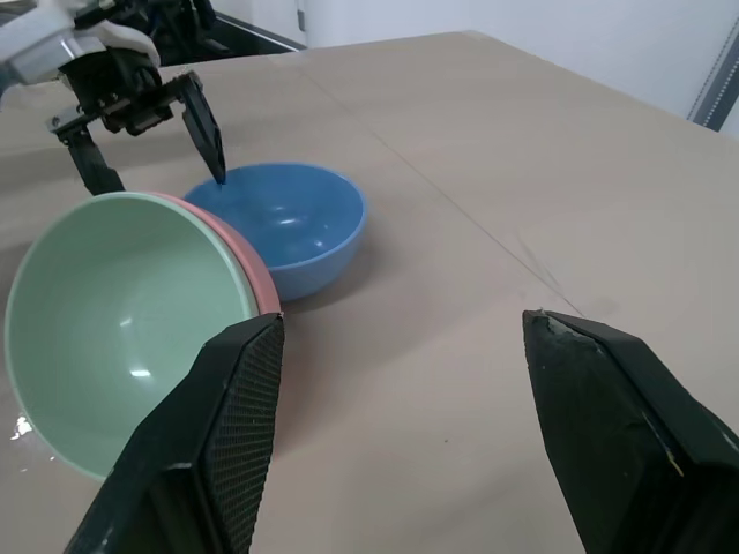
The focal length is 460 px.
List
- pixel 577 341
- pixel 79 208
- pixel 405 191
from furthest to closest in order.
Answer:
pixel 405 191 → pixel 79 208 → pixel 577 341

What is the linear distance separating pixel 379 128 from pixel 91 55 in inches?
13.61

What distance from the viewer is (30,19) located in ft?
0.734

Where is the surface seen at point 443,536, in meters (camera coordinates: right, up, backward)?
(0.038, -0.120, -0.207)

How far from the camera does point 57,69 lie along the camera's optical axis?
24.2cm

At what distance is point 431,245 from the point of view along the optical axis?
382 millimetres

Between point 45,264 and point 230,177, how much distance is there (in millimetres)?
162

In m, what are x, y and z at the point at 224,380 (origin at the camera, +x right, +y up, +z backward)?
(-0.020, -0.015, -0.067)

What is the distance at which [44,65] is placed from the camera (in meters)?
0.236

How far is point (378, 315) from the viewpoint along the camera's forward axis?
0.320 meters

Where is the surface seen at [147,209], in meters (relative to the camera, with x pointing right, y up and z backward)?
(-0.104, 0.032, -0.217)

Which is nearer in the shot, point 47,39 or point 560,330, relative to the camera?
point 560,330

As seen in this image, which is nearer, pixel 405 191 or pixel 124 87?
pixel 124 87

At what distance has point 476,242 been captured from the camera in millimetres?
387

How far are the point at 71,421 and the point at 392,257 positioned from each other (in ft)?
0.786

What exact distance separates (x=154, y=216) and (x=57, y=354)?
0.083 metres

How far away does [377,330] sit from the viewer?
1.013 feet

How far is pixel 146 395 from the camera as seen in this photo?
23.5cm

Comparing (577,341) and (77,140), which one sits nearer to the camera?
(577,341)

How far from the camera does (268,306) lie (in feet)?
0.663

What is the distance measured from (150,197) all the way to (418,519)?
0.645 ft

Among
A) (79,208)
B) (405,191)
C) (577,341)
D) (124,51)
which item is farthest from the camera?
(405,191)

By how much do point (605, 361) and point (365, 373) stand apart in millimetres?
222
